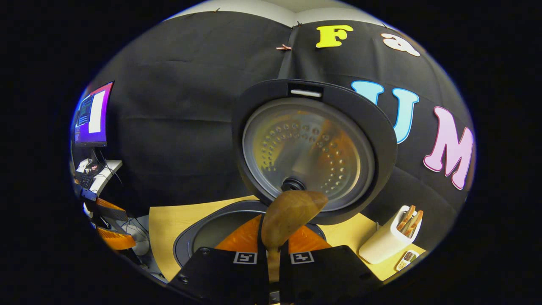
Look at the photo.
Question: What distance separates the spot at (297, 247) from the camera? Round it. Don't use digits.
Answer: Eight centimetres

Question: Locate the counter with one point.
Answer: (169, 224)

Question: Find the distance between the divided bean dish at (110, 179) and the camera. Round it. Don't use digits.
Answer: Divided bean dish not visible

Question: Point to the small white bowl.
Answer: Small white bowl not visible

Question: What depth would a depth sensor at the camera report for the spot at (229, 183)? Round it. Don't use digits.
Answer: Ninety-nine centimetres

